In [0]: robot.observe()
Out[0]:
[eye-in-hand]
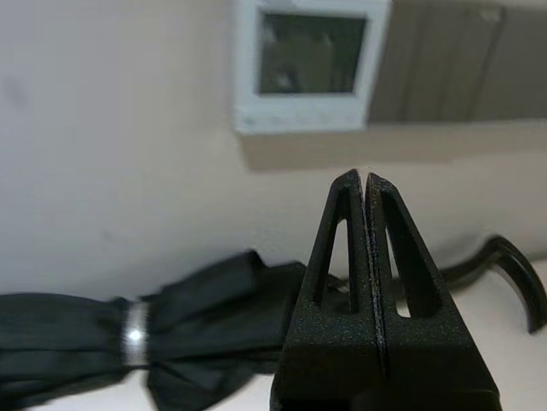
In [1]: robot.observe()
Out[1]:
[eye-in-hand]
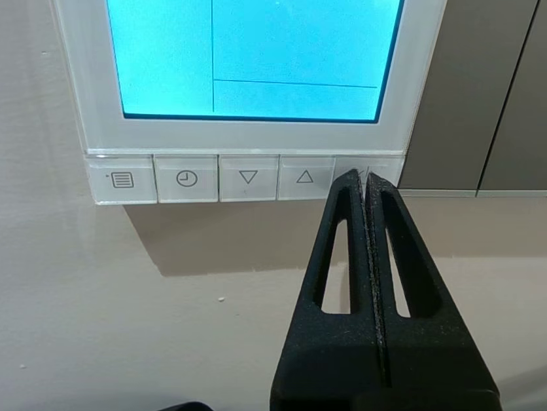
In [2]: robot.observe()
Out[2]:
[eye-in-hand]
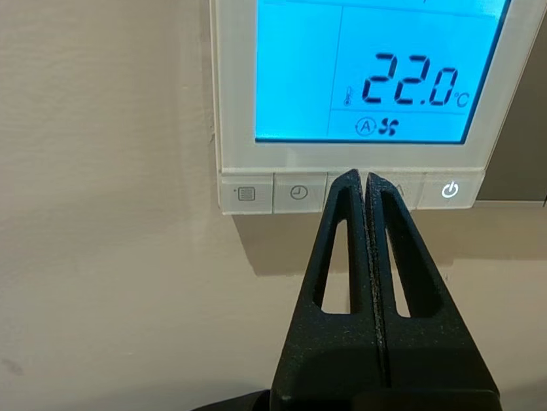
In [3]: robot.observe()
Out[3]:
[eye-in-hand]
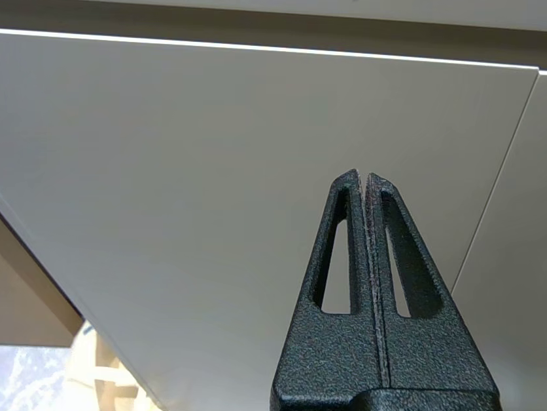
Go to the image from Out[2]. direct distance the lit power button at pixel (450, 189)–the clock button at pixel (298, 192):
5 cm
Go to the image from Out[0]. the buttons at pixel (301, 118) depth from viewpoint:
27 cm
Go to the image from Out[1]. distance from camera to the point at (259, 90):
10 cm
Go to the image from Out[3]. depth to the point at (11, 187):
45 cm
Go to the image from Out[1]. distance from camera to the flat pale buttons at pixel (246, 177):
12 cm
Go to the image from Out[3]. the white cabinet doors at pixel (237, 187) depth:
38 cm
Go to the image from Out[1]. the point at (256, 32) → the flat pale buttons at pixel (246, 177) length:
4 cm
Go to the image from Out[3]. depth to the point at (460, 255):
43 cm
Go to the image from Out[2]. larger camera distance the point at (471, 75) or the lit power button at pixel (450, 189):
the lit power button at pixel (450, 189)
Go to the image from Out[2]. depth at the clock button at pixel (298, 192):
13 cm
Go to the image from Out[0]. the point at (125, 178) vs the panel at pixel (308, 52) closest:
the panel at pixel (308, 52)
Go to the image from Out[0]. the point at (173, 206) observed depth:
31 cm
